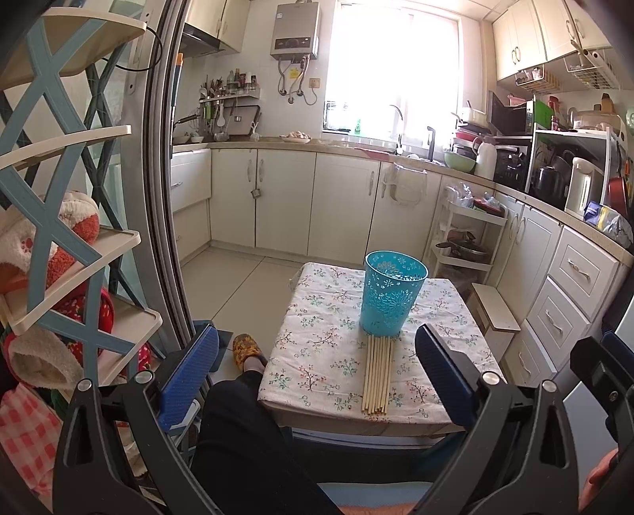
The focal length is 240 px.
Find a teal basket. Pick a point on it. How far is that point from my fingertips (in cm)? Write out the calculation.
Where the fingertips would meet: pixel (315, 321), depth ≈ 13.1 cm
Teal basket: pixel (390, 287), depth ≈ 44.1 cm
Ahead = object depth - fingertip depth = 44.1 - 13.1 = 31.0 cm
Right of the fingertips ≈ 14.2 cm
Down from the fingertips ≈ 2.0 cm
Straight-line distance = √(ahead² + right² + down²) = √(31.0² + 14.2² + 2.0²) = 34.2 cm
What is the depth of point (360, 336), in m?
0.508
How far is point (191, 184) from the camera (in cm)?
130.1
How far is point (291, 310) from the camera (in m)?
0.558
